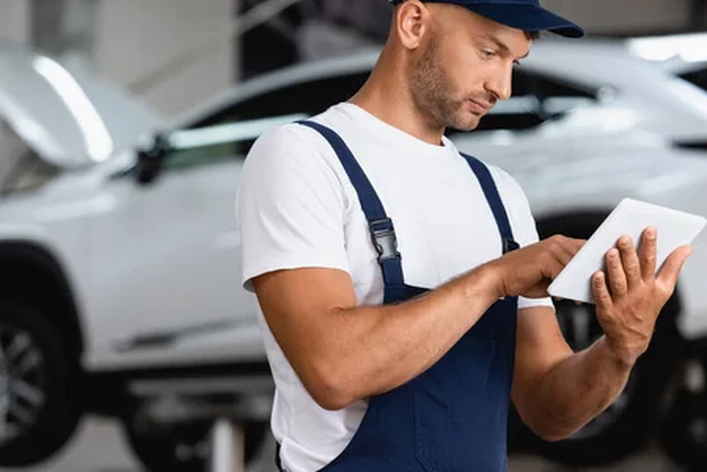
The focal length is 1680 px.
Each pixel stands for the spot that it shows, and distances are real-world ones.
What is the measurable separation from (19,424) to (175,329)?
2.46 ft

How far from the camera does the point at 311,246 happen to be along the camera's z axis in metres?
1.93

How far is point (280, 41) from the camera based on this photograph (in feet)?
32.7

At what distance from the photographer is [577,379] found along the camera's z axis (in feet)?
6.80

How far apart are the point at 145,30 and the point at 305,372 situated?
7.81m

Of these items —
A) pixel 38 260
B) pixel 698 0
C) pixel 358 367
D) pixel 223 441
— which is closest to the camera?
pixel 358 367

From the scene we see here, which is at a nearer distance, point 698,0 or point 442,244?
point 442,244

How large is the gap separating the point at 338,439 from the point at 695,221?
488mm

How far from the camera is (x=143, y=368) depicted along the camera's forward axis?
5971mm

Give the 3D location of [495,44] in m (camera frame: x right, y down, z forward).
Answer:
(0.18, -0.24, 2.07)

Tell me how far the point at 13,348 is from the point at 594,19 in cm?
703

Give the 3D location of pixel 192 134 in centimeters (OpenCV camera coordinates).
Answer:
(-57, -36, 592)

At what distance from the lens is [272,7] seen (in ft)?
32.1

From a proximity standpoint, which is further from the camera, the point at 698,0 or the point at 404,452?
the point at 698,0

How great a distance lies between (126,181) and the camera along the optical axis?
19.7 feet

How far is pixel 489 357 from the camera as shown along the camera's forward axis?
2029 mm

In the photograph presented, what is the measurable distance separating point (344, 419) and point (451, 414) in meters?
0.13

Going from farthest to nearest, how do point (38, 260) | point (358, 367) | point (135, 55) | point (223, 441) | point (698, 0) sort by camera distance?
point (698, 0)
point (135, 55)
point (38, 260)
point (223, 441)
point (358, 367)

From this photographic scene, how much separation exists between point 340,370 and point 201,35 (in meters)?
8.06

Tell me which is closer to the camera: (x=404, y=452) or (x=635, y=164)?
(x=404, y=452)

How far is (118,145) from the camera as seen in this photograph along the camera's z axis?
20.6ft

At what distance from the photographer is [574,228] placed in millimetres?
5202

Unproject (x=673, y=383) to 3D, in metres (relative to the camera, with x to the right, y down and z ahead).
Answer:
(1.02, 0.47, 5.36)
